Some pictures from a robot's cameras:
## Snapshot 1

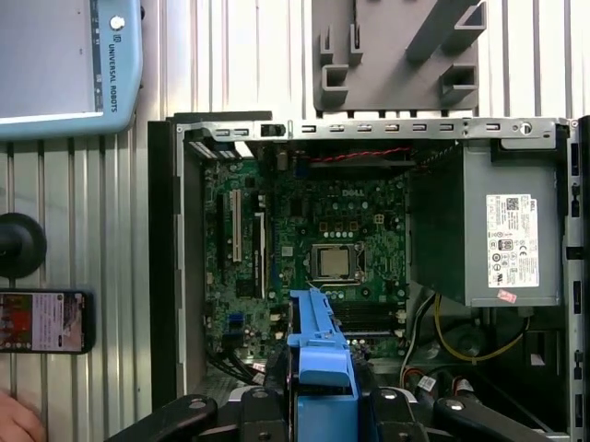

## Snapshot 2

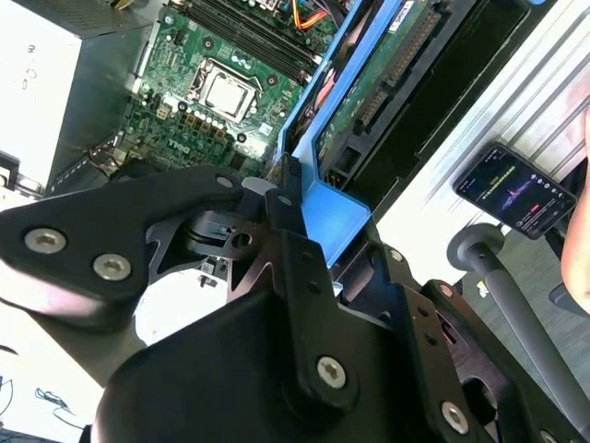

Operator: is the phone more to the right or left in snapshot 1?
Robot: Left
